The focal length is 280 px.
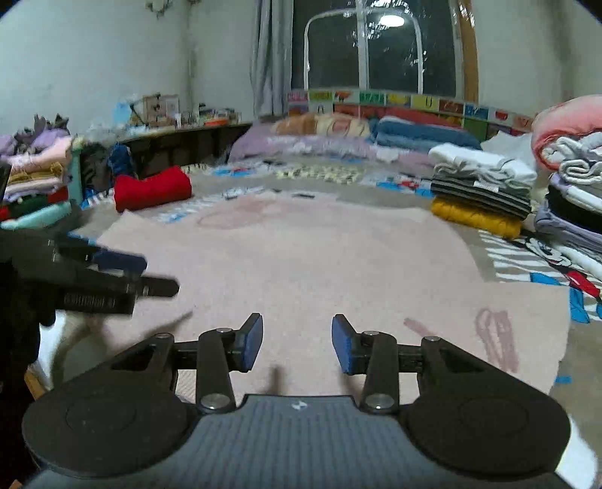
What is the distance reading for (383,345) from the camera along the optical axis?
8.6cm

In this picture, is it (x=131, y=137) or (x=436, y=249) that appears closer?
(x=436, y=249)

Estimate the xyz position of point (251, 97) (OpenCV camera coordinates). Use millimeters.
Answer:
(-338, -1142, 1806)

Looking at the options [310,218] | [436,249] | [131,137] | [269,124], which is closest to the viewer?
[436,249]

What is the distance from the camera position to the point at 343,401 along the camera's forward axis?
0.188ft

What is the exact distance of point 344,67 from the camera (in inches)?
60.75

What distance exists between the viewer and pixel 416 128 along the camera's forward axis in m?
1.174

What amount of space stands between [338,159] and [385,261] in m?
1.007

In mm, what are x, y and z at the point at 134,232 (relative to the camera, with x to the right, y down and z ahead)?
(-278, -37, 418)

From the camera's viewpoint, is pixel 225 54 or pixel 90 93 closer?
pixel 90 93

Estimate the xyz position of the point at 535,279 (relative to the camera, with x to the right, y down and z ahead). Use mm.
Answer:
(316, 34, 273)

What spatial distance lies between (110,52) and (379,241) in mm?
2099

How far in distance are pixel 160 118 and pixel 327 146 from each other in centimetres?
128.6

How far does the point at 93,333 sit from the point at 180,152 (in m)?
2.205

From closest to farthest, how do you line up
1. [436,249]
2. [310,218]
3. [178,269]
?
[178,269] < [436,249] < [310,218]

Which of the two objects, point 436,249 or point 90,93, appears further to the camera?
point 90,93

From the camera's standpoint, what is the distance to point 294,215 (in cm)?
44.6

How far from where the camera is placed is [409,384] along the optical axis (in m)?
0.150

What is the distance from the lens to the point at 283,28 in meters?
1.458

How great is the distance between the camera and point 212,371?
69 mm

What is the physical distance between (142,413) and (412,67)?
192.8 centimetres

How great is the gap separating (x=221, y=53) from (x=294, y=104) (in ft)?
2.675

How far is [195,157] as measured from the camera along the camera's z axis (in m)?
2.164
